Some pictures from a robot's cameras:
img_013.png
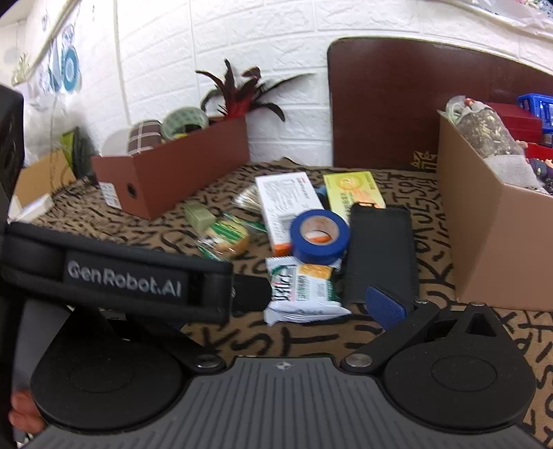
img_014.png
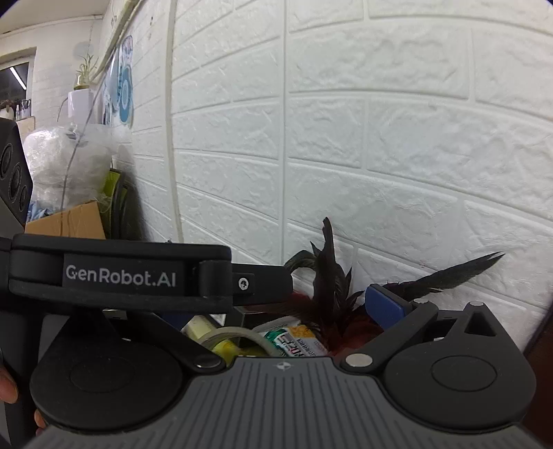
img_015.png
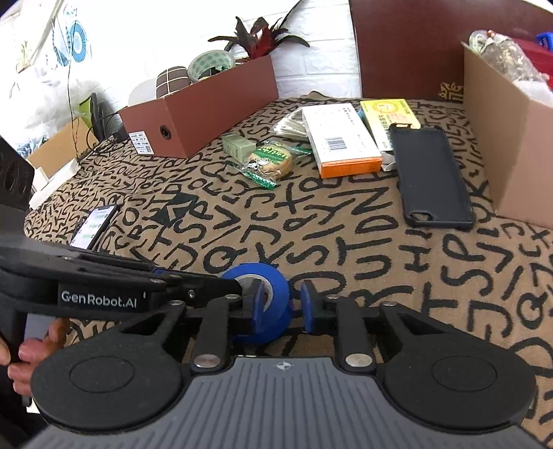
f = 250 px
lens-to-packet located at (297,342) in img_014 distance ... 257 mm.
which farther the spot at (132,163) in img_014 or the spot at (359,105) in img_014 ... The spot at (132,163) in img_014.
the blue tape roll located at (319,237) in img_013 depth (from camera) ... 251 mm.
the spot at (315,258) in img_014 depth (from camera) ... 301 mm.
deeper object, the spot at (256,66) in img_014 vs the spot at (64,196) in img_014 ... The spot at (64,196) in img_014.
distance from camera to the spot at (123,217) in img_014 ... 752 mm.
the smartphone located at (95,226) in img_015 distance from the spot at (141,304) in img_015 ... 295 mm.
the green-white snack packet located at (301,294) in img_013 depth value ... 198 mm.
